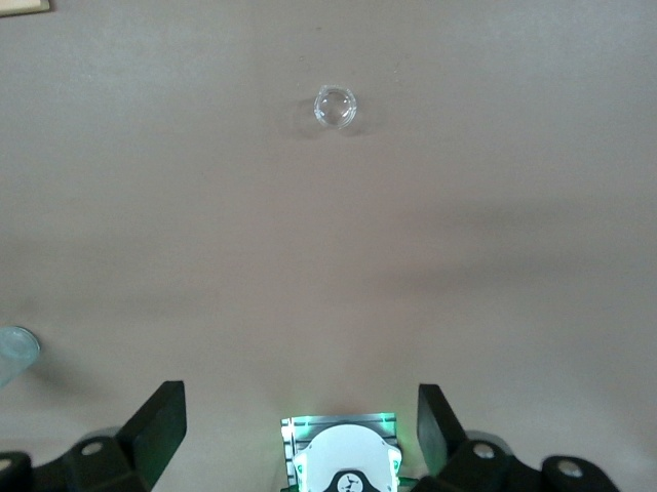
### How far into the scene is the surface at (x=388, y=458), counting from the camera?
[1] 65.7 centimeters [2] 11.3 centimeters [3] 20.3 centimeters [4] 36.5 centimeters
1

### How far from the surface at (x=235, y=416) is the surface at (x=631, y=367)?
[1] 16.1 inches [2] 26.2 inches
2

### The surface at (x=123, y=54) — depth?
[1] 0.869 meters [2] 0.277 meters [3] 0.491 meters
3

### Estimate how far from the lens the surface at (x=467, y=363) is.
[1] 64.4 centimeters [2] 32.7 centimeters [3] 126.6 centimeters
1

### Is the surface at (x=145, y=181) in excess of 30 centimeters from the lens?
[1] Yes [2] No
1

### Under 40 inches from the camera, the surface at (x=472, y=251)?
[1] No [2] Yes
2

